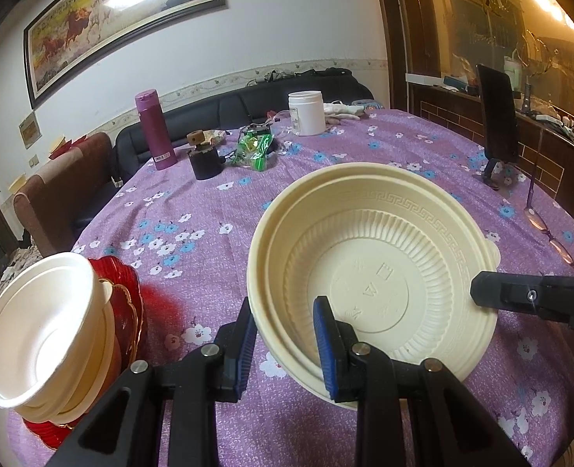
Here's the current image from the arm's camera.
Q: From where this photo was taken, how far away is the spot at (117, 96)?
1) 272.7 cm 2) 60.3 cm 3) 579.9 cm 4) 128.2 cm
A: 4) 128.2 cm
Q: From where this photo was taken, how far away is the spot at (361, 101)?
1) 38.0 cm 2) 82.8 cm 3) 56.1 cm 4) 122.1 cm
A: 4) 122.1 cm
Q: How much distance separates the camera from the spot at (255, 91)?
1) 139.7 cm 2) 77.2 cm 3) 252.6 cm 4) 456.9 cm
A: 1) 139.7 cm
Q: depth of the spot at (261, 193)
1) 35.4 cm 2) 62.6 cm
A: 1) 35.4 cm
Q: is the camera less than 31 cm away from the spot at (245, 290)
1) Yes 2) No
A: 1) Yes
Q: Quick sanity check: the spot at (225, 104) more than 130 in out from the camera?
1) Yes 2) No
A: 2) No
